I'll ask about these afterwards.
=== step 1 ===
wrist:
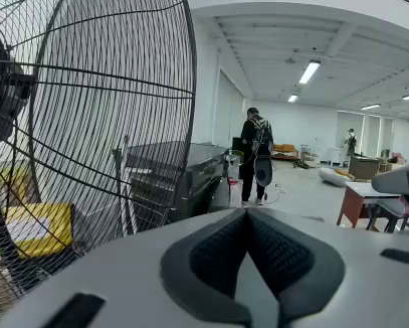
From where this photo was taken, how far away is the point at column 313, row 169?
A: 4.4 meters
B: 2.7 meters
A
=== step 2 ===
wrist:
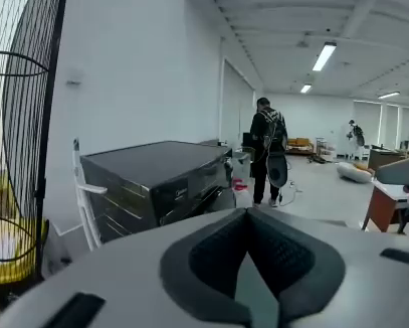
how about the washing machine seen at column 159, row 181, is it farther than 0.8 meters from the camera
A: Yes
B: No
B
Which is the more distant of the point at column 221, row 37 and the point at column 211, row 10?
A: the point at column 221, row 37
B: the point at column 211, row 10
A
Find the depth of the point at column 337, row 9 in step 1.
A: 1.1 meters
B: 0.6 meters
B
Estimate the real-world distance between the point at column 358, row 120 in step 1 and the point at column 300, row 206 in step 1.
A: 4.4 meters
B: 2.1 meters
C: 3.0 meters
A
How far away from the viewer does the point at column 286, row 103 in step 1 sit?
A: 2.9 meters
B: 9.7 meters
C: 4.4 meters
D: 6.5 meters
C
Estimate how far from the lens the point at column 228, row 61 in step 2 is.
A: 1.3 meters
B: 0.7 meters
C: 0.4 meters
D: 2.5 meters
D
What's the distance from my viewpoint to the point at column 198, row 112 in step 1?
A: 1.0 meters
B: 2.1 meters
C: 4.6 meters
B
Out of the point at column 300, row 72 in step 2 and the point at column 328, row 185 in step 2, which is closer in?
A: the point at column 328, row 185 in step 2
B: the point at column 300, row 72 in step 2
A
